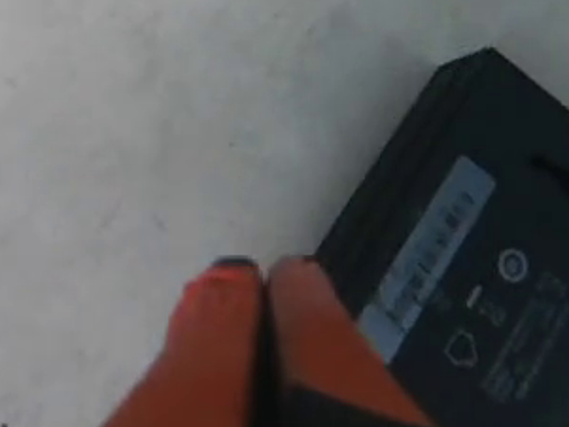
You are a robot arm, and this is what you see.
How far does the spot at pixel (401, 38) lie from the point of view of this shot? Tell me briefly.
Answer: 19.8 centimetres or so.
The spot at pixel (246, 233) is how far from the camera? Tell me briefly.
Answer: 18.8 centimetres or so.
What's the as-the-crow-flies distance from the spot at pixel (84, 252) to the spot at pixel (246, 233)? Tell me briefly.
Answer: About 3.2 centimetres.
does the spot at pixel (48, 161) sit closer to the lens than the spot at pixel (501, 6) does
(Y/N)
Answer: Y
how far away is the spot at pixel (363, 10) from the camera in this shot
Answer in a sentence.
Answer: The spot at pixel (363, 10) sits about 19.6 centimetres away.
Which has the larger depth value, the spot at pixel (84, 252) or the spot at pixel (363, 395)? Tell me briefly.
Answer: The spot at pixel (84, 252), by depth.
